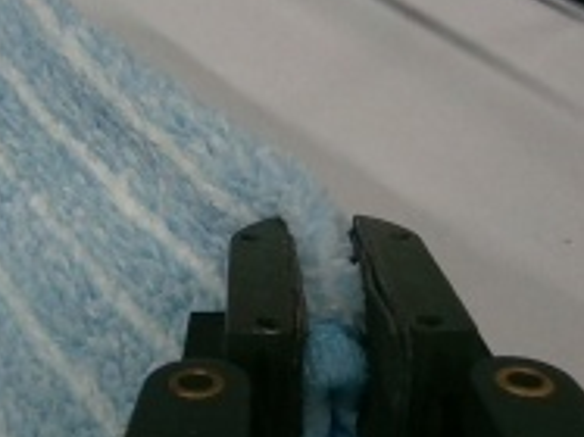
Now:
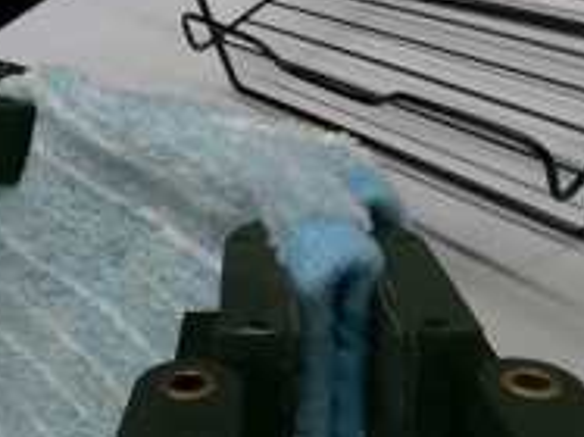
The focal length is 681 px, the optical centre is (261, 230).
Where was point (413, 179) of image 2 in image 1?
out of view
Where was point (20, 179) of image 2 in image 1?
moved
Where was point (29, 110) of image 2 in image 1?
moved
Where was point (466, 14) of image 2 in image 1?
out of view
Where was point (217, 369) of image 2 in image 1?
on the gripper
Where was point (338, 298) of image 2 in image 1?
moved
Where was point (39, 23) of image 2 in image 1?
out of view
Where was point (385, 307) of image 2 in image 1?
on the gripper
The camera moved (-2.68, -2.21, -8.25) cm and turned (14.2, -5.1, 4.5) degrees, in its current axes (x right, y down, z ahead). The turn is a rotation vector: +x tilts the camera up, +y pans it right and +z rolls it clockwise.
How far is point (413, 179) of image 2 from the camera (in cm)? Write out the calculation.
In image 1: out of view, so can't triangulate
Estimated depth ≈ 28.1 cm
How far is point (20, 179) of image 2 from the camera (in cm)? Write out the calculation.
In image 1: it moved, so can't triangulate
Estimated depth ≈ 17.6 cm
